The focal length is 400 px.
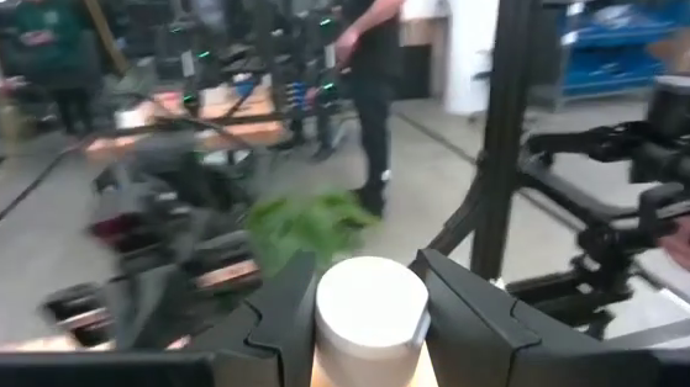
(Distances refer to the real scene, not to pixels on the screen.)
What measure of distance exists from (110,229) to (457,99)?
374.9cm

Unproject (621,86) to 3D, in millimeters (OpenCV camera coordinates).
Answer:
(2858, -1104, 4190)

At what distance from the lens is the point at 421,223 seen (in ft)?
8.03

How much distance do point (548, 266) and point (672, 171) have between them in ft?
5.67

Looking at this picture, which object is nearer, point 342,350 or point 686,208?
point 342,350

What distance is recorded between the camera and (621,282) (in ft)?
2.12

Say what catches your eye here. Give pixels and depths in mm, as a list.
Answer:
- yellow paint bottle (369,332): 89 mm

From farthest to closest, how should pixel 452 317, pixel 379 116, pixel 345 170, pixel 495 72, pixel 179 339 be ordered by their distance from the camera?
1. pixel 345 170
2. pixel 379 116
3. pixel 495 72
4. pixel 179 339
5. pixel 452 317

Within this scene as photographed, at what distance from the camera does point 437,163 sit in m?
3.29

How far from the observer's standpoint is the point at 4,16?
2977 mm

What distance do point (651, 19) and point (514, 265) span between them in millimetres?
3592

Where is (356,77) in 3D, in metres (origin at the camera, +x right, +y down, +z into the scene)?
(0.056, -0.614, 2.121)

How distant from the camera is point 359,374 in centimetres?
9.0

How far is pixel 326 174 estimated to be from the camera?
3.13m

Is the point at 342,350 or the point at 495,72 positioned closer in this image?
the point at 342,350

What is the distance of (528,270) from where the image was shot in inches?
80.97

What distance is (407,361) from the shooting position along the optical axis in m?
0.09

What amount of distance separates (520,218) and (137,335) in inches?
100.87
